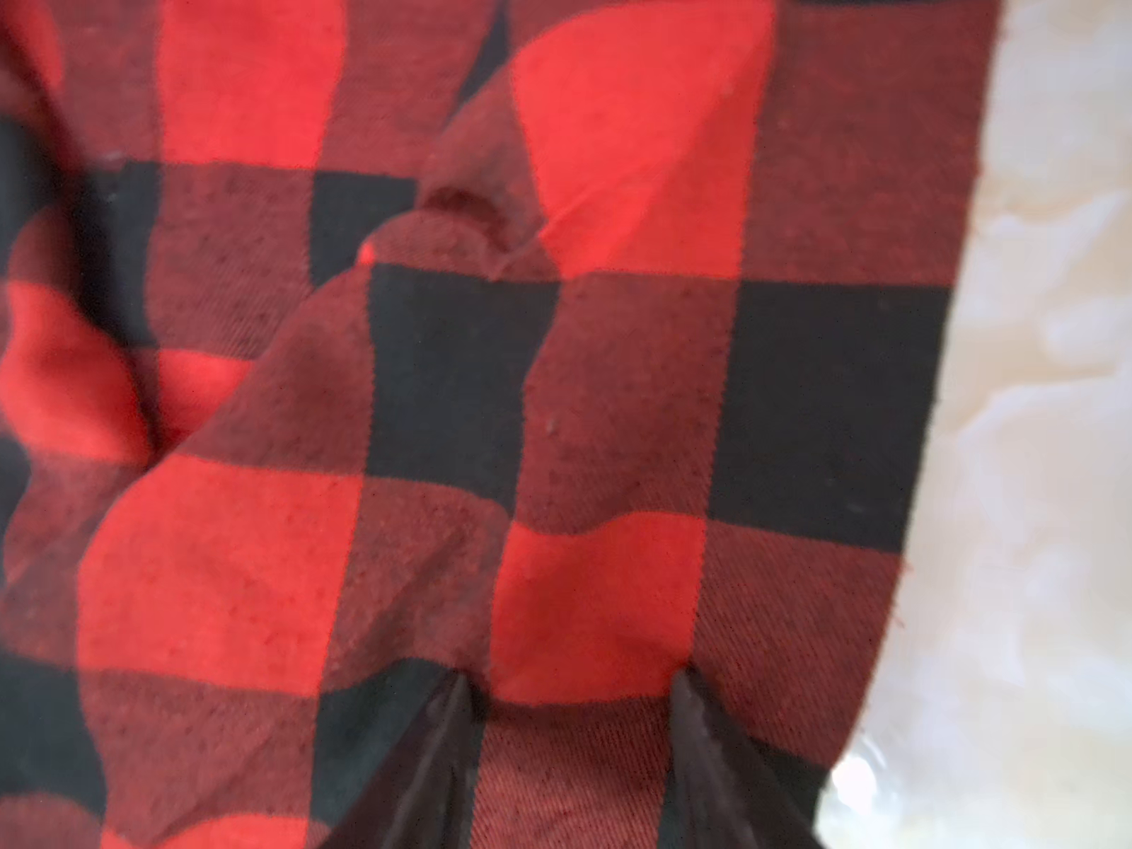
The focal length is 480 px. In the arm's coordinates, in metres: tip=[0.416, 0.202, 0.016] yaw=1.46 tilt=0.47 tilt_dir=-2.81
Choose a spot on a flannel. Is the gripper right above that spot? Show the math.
Flannel: at (418, 325)
Spot straight below the gripper: (562, 699)
Gap right in the picture ≈ -0.026 m
Gap up in the picture ≈ 0.069 m
Picture right, in the arm's axes = (cos(yaw), sin(yaw)) = (cos(1.46), sin(1.46)) = (0.111, 0.994)
Picture up, in the arm's axes = (-sin(yaw), cos(yaw)) = (-0.994, 0.111)
Move = gap right × picture right + gap up × picture up = -0.026 × (0.111, 0.994) + 0.069 × (-0.994, 0.111) = (-0.071, -0.018) m
Goal = tip + move = (0.416, 0.202) + (-0.071, -0.018) = (0.345, 0.184) m
Length of the move = √((-0.071)² + (-0.018)²) = 0.073 m
Lined up (within 0.02 m)? 0.073 ≥ 0.02, so no
